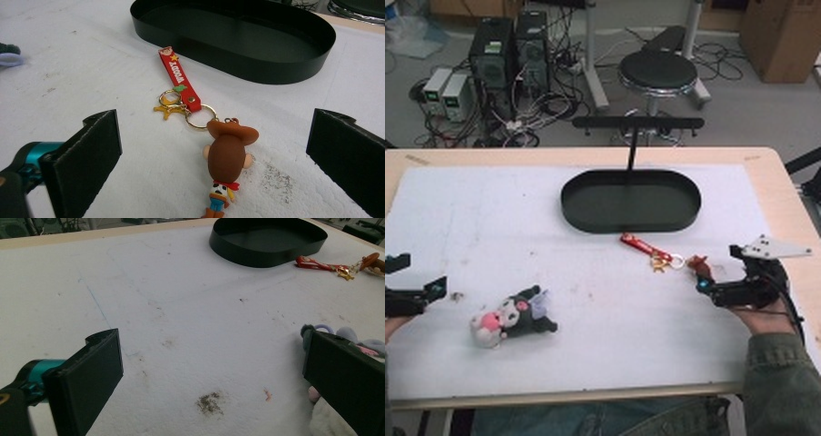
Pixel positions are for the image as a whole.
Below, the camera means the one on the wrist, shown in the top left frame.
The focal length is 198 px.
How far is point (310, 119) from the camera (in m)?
0.184
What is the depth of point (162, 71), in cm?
24.1
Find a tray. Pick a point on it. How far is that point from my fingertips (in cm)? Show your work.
Where the fingertips would meet: pixel (207, 120), depth ≈ 11.2 cm
Tray: pixel (272, 73), depth ≈ 20.7 cm
Forward = object depth - fingertip depth = 20.7 - 11.2 = 9.5 cm
Right of the fingertips ≈ 7.6 cm
Down from the fingertips ≈ -4.4 cm
Distance = √(forward² + right² + down²) = √(9.5² + 7.6² + (-4.4)²) = 12.9 cm
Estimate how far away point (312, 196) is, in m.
0.138
